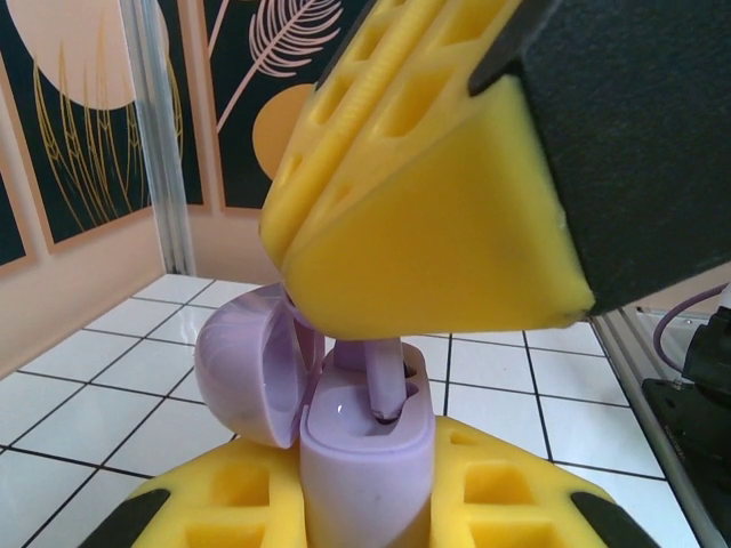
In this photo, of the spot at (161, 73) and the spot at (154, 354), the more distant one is the spot at (161, 73).
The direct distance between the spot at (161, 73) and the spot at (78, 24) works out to 131mm.
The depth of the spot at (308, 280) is 61mm.
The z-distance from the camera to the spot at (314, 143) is 73mm.
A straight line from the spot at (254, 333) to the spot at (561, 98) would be 47mm long.
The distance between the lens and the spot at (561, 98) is 43mm.
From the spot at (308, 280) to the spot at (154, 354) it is 574mm.
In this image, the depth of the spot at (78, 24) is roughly 604mm.
